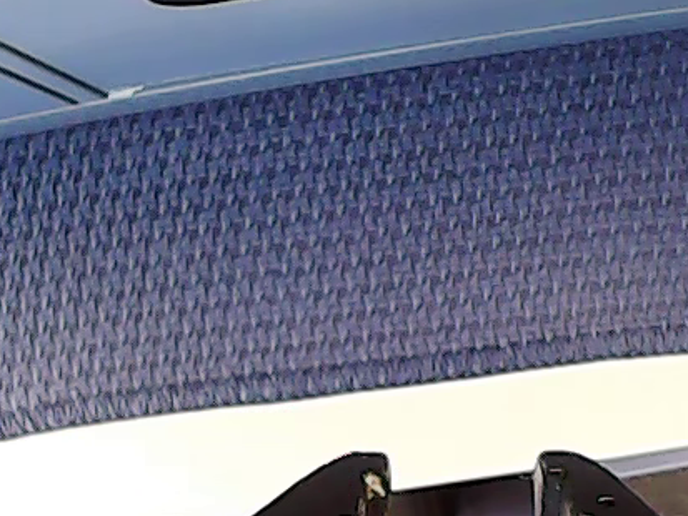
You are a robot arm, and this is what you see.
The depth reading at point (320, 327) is 39.1 centimeters.
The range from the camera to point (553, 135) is 37.4 centimeters.
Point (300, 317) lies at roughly 39.1 centimeters from the camera.
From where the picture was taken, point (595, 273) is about 37.7 centimeters away.
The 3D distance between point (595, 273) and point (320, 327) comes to 9.9 centimeters.
